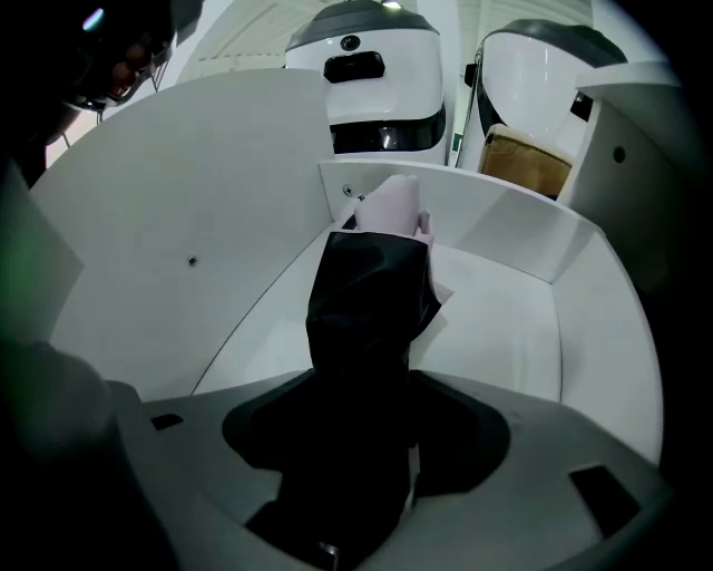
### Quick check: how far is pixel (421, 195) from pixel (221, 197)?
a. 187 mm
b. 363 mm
a. 187 mm

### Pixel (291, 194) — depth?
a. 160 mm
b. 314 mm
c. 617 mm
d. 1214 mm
a. 160 mm

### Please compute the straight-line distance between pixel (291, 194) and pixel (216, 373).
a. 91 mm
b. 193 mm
b. 193 mm

